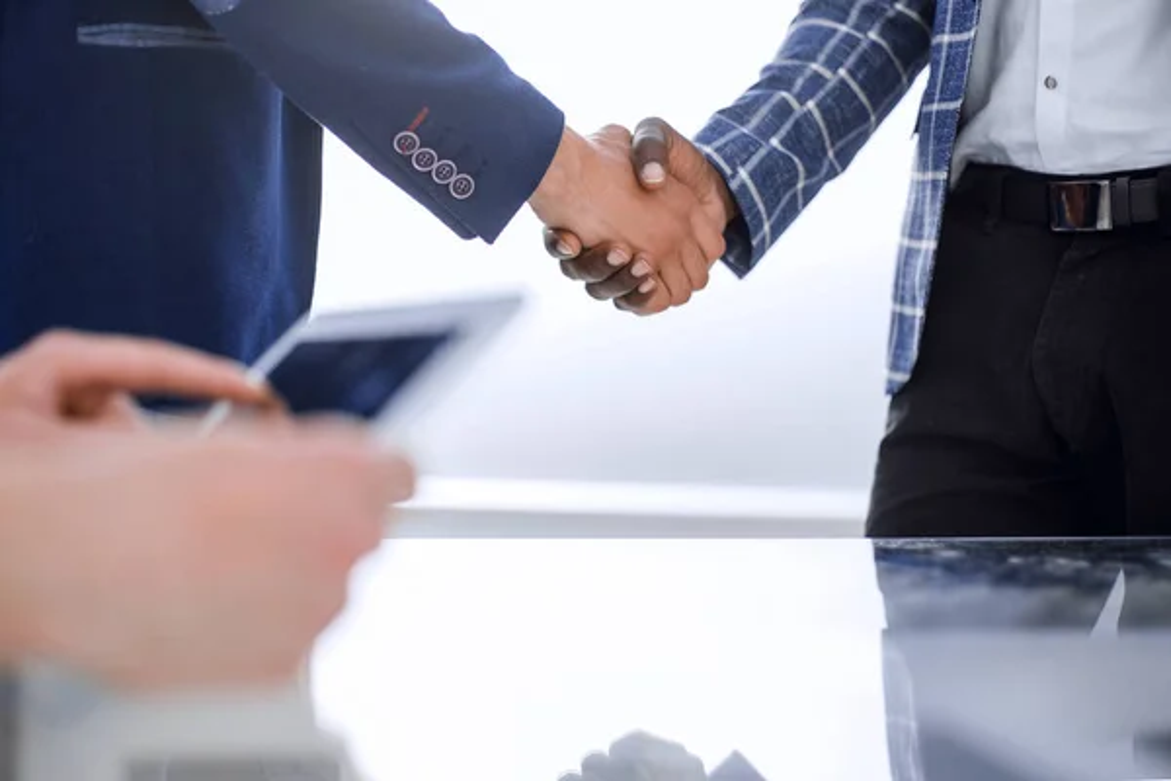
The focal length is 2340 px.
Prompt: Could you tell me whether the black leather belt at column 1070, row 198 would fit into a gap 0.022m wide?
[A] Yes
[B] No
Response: [B]

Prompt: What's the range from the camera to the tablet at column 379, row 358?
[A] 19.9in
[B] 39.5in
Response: [B]

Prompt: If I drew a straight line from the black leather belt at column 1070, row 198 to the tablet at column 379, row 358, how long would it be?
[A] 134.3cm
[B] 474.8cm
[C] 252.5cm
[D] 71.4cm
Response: [D]

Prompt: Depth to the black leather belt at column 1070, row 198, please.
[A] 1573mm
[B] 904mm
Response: [A]

